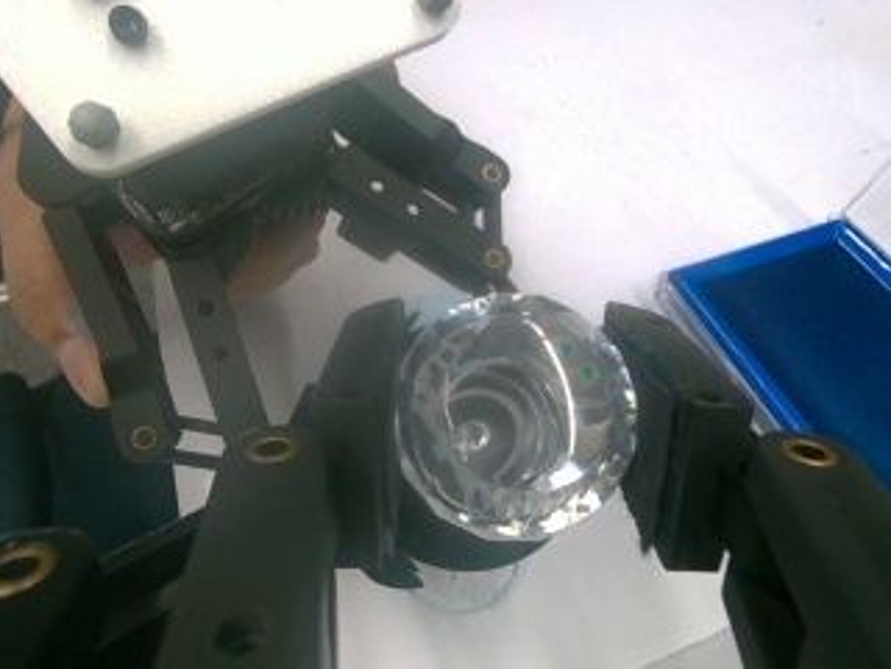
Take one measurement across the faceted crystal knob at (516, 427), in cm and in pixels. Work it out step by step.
True span ≈ 3.3 cm
Opposite edges: (516, 296), (516, 539)
Span in the image = 539 - 296 = 243 px
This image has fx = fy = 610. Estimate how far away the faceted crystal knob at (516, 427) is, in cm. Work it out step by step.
Depth = focal length * true span / span in the image = 610 * 3.3 / 243 = 8.3 cm
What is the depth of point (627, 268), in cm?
26.2
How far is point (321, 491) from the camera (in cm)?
6.5
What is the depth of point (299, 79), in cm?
8.8
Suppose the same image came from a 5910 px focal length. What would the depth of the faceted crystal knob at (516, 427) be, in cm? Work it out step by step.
Depth = focal length * true span / span in the image = 5910 * 3.3 / 243 = 80.3 cm
